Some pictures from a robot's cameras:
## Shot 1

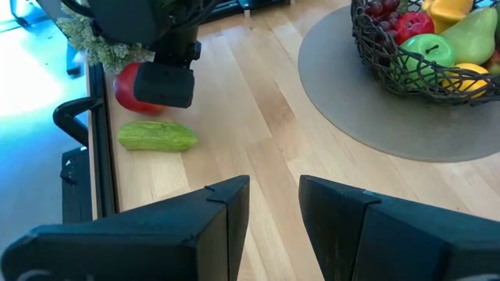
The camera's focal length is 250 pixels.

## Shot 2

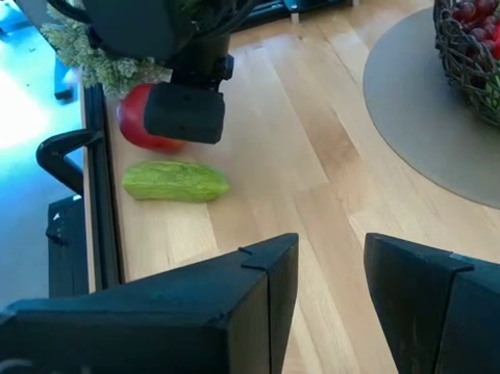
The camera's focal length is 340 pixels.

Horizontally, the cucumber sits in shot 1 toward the left.
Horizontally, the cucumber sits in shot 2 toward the left.
